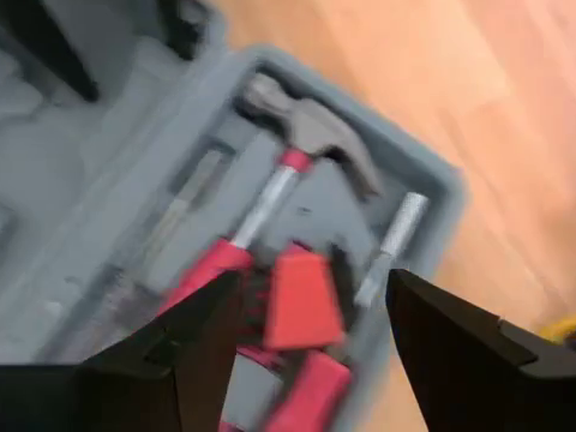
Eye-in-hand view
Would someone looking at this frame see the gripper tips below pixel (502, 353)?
No.

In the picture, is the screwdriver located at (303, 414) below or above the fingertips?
In the picture, the screwdriver located at (303, 414) is below the fingertips.

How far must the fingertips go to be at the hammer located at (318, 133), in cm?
8.3 cm from the fingertips.

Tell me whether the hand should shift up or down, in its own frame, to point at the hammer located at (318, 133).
It's up in the gripper's frame.

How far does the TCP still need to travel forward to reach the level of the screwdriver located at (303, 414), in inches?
0.8 in along the approach axis.

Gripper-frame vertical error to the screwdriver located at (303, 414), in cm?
The gripper should go 7.1 cm down.

